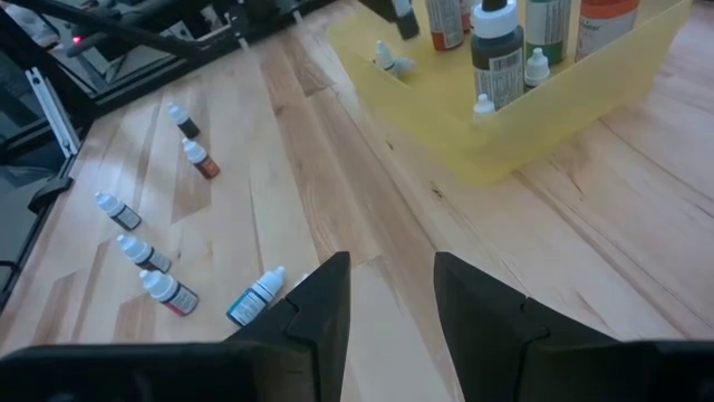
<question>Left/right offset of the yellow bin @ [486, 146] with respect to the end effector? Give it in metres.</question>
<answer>0.070 m to the right</answer>
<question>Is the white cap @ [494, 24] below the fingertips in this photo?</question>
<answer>no</answer>
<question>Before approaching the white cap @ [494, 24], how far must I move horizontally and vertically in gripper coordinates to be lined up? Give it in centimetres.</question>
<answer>7.9 cm to the right / 8.3 cm up</answer>
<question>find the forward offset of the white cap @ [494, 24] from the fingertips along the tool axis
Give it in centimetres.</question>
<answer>16.9 cm</answer>
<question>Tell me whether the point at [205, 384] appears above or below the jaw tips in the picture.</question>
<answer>below</answer>
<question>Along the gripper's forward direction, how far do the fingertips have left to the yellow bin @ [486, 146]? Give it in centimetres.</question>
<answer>13.3 cm</answer>
